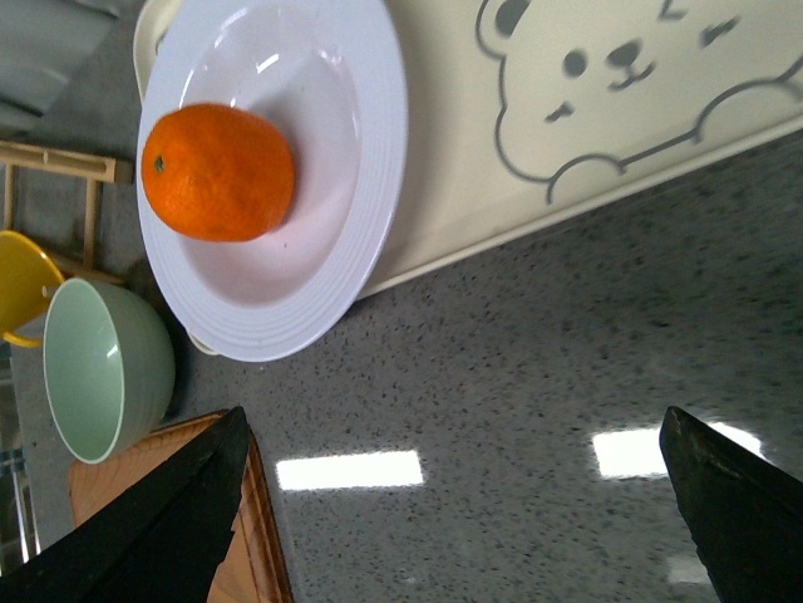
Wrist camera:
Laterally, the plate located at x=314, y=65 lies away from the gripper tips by 2.3 inches left.
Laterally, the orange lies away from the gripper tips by 3.8 inches left.
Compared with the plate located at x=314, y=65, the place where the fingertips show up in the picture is lower.
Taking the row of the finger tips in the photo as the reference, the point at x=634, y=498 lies below it.
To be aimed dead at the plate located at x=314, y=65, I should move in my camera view up.
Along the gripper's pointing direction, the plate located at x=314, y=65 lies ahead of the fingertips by 9.2 inches.
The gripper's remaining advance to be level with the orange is 6.5 inches.
